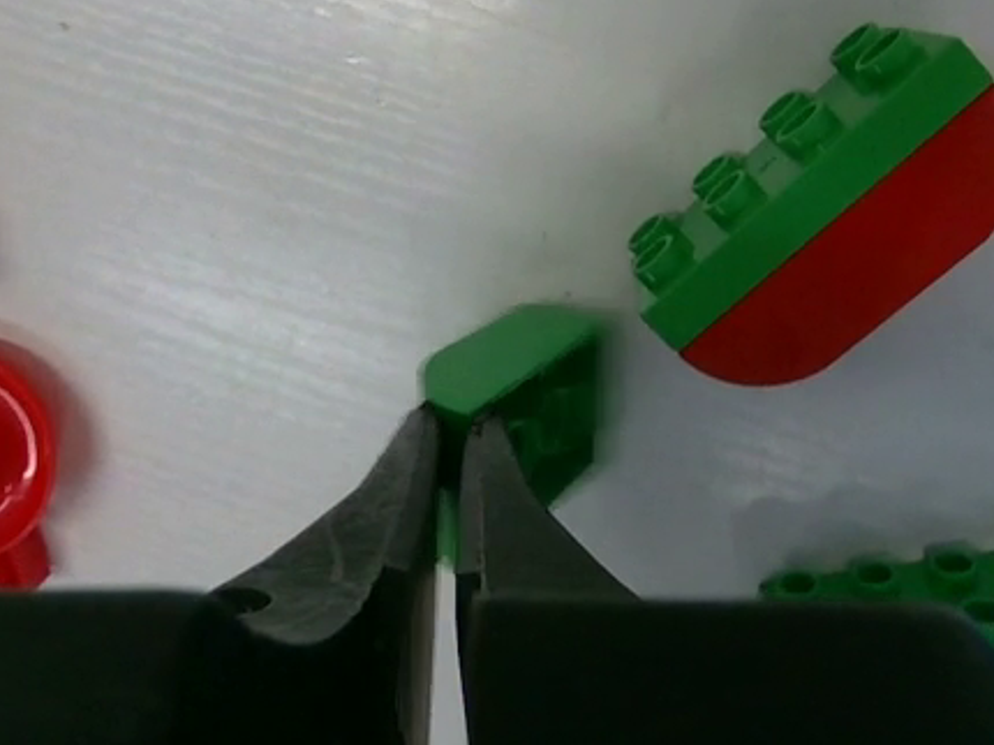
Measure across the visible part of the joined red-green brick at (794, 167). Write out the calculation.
Actual size ≈ 6.0 cm
Edges: (644, 297), (946, 38)
Size in the image = √((946 − 644)² + (297 − 38)²) = 398 px
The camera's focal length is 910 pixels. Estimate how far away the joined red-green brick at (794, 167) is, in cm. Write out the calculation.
Depth = focal length × actual size / size in the image = 910 × 6.0 / 398 = 13.7 cm
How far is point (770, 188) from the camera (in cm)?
14.6
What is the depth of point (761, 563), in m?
0.201
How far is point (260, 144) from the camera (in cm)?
17.7
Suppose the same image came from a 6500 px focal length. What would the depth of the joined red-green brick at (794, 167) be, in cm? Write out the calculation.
Depth = focal length × actual size / size in the image = 6500 × 6.0 / 398 = 98.0 cm
